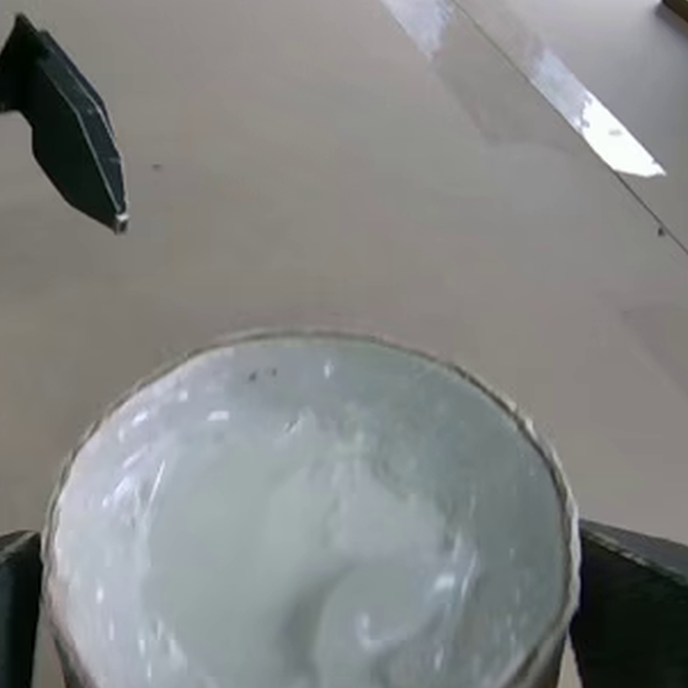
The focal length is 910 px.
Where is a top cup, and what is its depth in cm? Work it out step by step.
Position in the image: (309, 643)
Endpoints: (62, 669), (558, 669)
Size in the image = 558 − 62 = 496 px
Physical size ≈ 4.7 cm
Distance = focal length × physical size ÷ size in the image = 910 × 4.7 ÷ 496 = 8.6 cm
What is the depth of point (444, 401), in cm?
10.1
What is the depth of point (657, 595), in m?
0.079
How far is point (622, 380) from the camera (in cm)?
30.8
